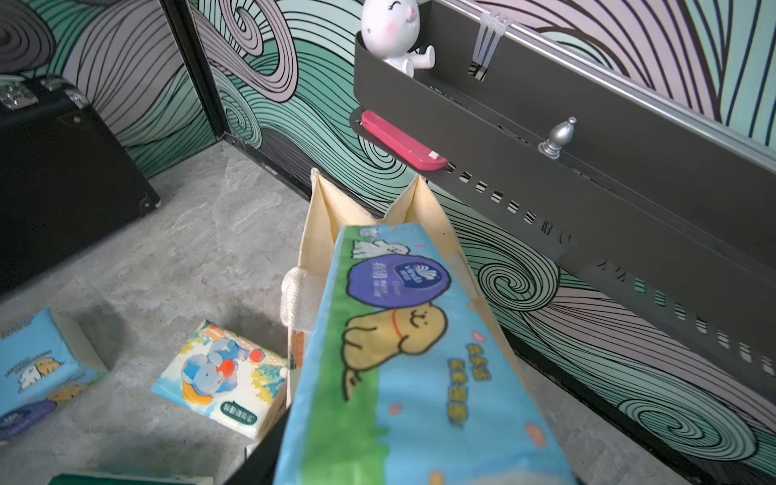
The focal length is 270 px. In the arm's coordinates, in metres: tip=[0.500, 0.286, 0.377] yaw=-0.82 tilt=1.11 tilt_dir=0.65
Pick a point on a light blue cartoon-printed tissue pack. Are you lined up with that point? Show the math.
Light blue cartoon-printed tissue pack: at (403, 357)
Where the gripper would land if it went straight down: (397, 395)
Offset right in the image ~ -0.002 m
Offset up in the image ~ 0.006 m
Image right, in the arm's axes = (cos(yaw), sin(yaw)) = (cos(-0.82), sin(-0.82)) = (0.682, -0.731)
Image up, in the arm's axes = (-sin(yaw), cos(yaw)) = (0.731, 0.682)
Move = offset right * image right + offset up * image up = -0.002 * (0.682, -0.731) + 0.006 * (0.731, 0.682) = (0.003, 0.006) m
Target = tip + move = (0.500, 0.286) + (0.003, 0.006) = (0.503, 0.292) m
Length of the move = sqrt(0.003**2 + 0.006**2) = 0.007 m
Lined up (within 0.02 m)? 0.007 < 0.02, so yes
